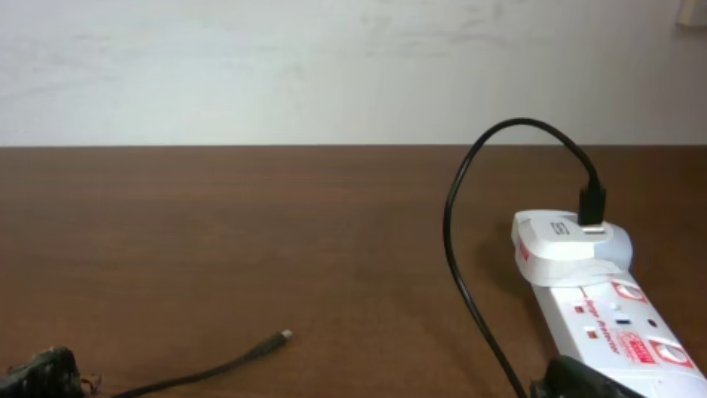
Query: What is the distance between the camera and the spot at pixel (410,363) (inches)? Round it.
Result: 13
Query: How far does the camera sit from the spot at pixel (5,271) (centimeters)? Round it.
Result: 40
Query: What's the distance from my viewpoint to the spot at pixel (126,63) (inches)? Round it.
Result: 23
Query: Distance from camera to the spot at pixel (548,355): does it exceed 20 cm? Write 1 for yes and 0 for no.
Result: 1
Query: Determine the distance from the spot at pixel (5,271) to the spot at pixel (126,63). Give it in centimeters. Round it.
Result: 30
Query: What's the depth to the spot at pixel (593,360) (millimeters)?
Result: 291
